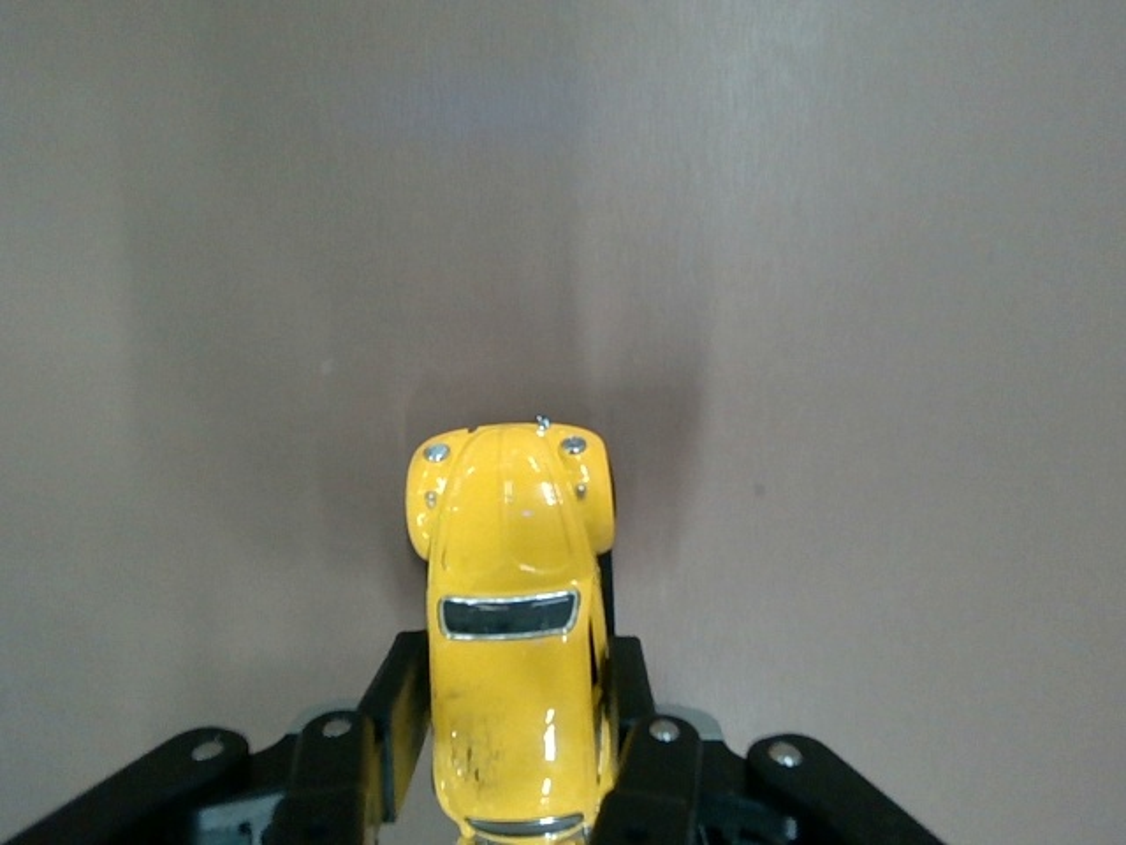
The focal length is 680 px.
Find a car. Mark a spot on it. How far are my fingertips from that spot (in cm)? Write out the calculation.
Where the fingertips would meet: at (522, 673), depth ≈ 16.4 cm
Car: at (514, 618), depth ≈ 14.4 cm
Forward = object depth − fingertip depth = 14.4 − 16.4 = -2.0 cm
Right of the fingertips ≈ 0.0 cm
Down from the fingertips ≈ -1.9 cm
Distance = √(forward² + right² + down²) = √((-2.0)² + 0.0² + (-1.9)²) = 2.8 cm
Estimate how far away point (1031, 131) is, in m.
0.162
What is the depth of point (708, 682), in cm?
17.8
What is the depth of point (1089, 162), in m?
0.162
